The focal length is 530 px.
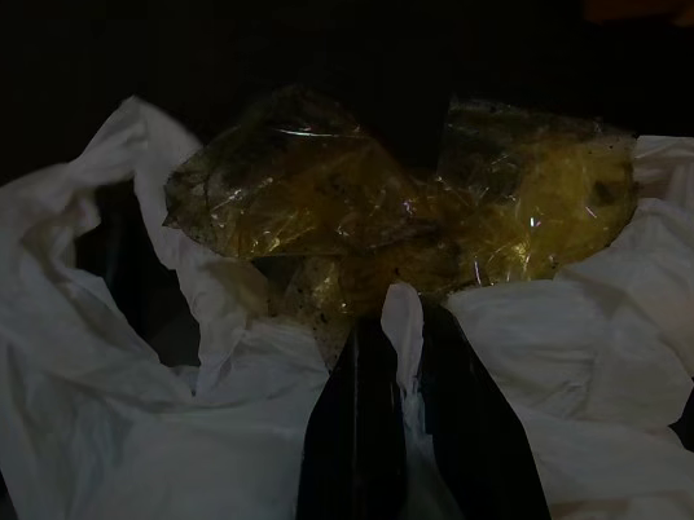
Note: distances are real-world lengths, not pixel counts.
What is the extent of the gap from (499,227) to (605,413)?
1.72 inches

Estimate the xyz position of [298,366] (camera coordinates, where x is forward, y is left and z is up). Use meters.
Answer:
(0.108, 0.010, -0.022)

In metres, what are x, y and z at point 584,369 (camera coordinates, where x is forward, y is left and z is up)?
(0.105, -0.048, -0.022)

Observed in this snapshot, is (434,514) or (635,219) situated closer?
(434,514)

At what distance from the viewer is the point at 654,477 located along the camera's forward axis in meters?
0.101

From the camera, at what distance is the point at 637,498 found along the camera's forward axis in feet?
0.323

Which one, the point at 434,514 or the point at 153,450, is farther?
the point at 153,450

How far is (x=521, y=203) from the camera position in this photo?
0.116 meters

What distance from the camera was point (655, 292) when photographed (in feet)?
0.352

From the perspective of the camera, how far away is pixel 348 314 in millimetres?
109

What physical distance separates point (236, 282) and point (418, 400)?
0.050 metres

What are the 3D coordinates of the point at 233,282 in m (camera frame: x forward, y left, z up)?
(0.113, 0.024, -0.005)

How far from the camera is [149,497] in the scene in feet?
0.344

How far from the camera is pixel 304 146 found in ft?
0.348

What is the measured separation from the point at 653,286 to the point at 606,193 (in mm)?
23

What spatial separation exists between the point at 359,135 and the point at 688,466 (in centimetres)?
9.5

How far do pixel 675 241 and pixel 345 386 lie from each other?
0.264ft

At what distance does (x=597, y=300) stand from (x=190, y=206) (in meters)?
0.087

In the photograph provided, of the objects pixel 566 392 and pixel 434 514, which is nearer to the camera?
pixel 434 514

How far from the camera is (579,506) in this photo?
9.6 cm

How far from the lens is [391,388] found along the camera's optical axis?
80mm
